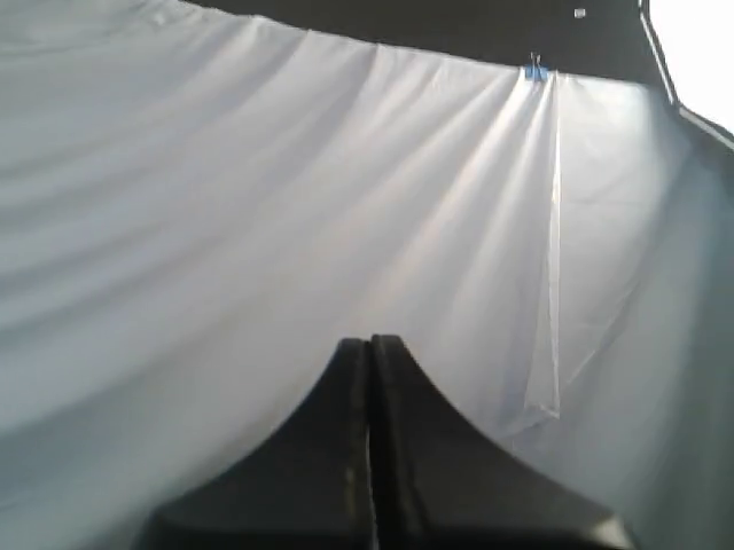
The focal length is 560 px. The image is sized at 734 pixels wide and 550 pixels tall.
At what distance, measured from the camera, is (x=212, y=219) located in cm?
102.9

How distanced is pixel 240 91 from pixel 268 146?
0.397 ft

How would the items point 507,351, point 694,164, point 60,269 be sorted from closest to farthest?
point 60,269
point 507,351
point 694,164

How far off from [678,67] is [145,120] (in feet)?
3.903

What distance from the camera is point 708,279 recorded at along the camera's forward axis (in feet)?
4.371

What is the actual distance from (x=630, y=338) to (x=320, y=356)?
0.700 m

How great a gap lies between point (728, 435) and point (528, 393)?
490mm

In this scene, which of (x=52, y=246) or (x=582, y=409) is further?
(x=582, y=409)

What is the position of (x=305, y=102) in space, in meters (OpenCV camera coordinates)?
(-0.118, -0.292, 1.123)

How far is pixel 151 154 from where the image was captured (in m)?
1.027

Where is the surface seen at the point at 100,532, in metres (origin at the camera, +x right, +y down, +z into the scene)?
(-0.439, 0.470, 0.947)

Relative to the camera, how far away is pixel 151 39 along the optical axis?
1.087m

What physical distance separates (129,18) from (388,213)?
1.979 feet

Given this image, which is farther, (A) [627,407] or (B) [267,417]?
(A) [627,407]

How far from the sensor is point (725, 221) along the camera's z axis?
1375 mm

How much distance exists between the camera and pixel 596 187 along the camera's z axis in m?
1.310

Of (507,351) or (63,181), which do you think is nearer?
(63,181)

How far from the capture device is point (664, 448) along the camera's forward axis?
123.4 cm

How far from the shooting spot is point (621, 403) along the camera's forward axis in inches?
48.32

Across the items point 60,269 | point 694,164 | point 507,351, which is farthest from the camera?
point 694,164

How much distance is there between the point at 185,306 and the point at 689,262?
1.126 metres

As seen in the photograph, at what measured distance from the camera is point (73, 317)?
968 mm

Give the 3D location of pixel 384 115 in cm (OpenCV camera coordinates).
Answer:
(4.1, -28.1, 117.9)
